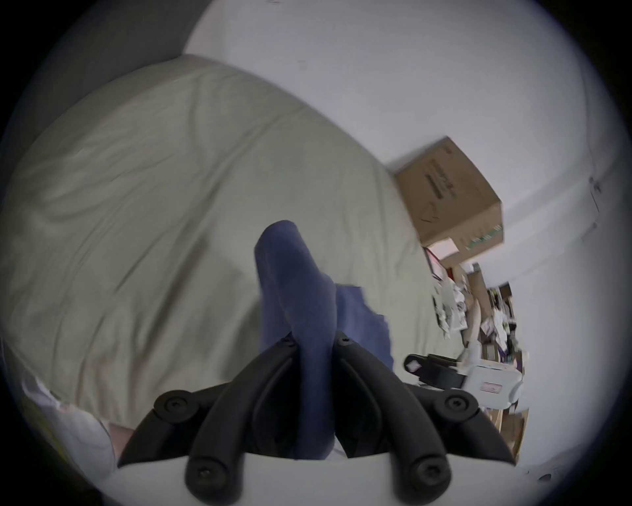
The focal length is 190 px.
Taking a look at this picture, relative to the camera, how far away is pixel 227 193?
28.5 cm

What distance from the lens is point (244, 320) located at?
0.226 meters

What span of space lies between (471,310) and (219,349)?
1466 millimetres

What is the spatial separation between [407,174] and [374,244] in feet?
2.900

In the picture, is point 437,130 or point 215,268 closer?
point 215,268

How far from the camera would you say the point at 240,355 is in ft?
0.663

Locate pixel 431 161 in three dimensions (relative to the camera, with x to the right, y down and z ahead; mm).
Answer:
(736, -593, 958)

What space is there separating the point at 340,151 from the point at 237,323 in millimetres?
725

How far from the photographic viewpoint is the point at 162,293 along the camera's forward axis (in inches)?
6.71

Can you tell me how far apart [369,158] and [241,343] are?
41.49 inches

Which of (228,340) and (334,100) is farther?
(334,100)

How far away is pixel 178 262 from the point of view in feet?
0.647

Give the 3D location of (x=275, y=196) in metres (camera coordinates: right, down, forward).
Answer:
(-0.081, -0.114, 0.354)

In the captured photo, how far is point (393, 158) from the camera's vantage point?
108.9 cm

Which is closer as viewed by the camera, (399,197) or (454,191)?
(454,191)

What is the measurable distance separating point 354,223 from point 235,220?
32.4cm

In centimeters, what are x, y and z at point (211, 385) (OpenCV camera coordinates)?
(-12.1, 15.2, 16.0)

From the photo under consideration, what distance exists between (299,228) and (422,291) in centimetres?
57.8

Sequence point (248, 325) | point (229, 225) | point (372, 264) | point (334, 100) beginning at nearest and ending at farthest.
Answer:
1. point (248, 325)
2. point (229, 225)
3. point (372, 264)
4. point (334, 100)

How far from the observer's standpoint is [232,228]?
0.268 m

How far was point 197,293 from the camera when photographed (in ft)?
0.657

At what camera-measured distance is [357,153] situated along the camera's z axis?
838 millimetres

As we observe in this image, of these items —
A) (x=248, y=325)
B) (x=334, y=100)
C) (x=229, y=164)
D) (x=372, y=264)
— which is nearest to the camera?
(x=248, y=325)
